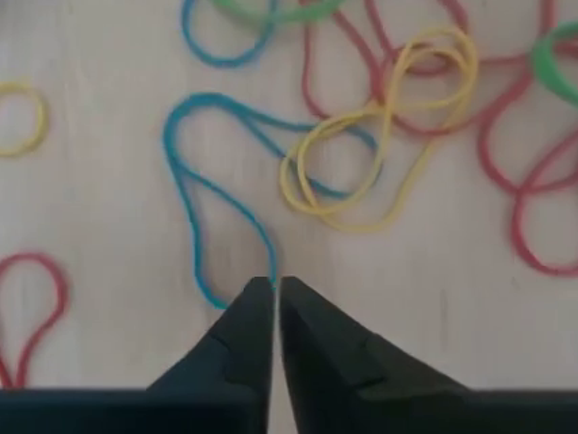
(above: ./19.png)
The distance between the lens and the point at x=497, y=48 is 16 cm.
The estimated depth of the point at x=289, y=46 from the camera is 16 cm.
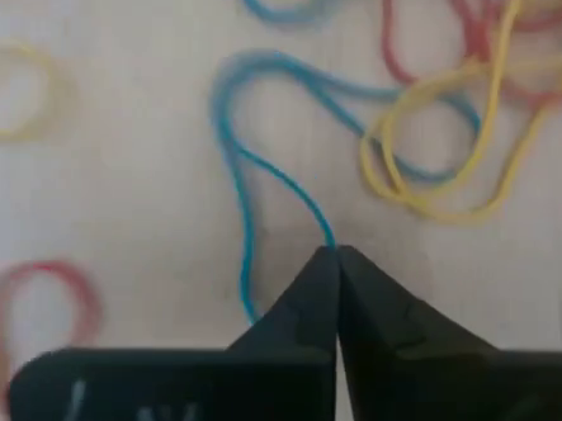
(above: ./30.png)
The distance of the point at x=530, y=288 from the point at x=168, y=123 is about 12 cm.
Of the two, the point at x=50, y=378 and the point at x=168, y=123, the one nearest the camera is the point at x=50, y=378.
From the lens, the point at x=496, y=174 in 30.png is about 12 cm away.
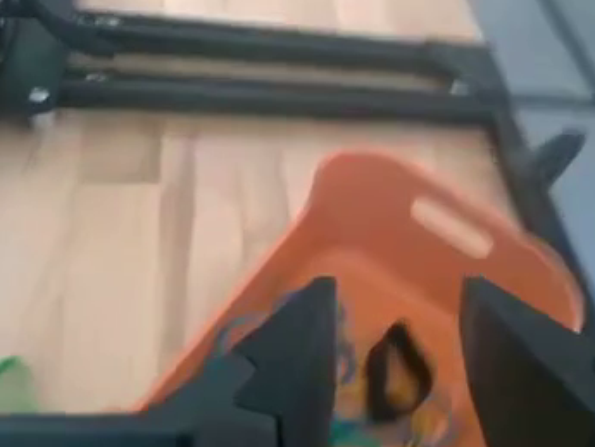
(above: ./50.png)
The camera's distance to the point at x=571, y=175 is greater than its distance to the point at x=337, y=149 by 122 cm.
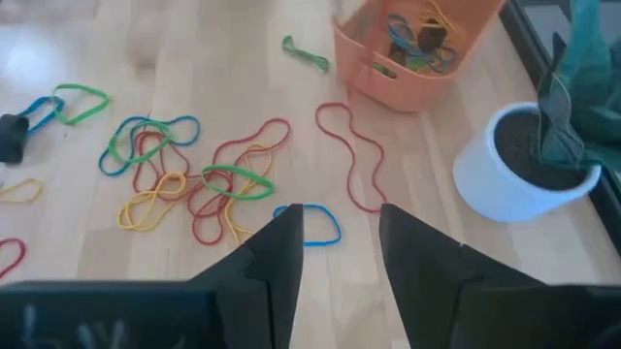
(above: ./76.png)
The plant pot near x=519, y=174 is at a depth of 27 cm.
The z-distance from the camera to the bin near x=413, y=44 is 40 cm.
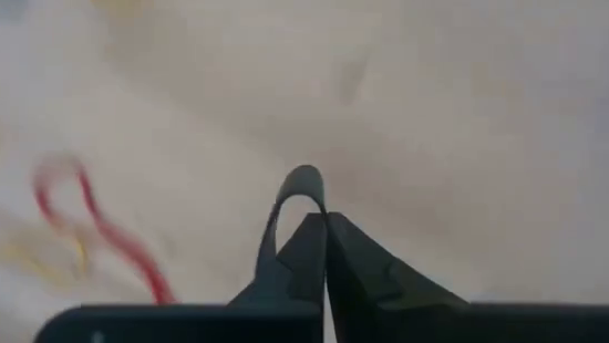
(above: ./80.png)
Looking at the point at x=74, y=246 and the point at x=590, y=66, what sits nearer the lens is the point at x=590, y=66.
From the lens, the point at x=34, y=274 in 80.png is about 20 cm away.
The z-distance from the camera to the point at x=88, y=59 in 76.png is 40 cm.
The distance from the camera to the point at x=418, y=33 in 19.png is 16 cm.
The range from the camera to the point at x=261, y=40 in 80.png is 18 cm.
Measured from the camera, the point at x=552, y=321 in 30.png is 12 cm away.
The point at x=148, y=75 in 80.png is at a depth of 18 cm.
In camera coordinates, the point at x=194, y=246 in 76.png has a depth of 30 cm.
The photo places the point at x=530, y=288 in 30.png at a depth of 12 cm.
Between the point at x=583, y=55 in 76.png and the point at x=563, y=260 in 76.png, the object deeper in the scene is the point at x=563, y=260 in 76.png.
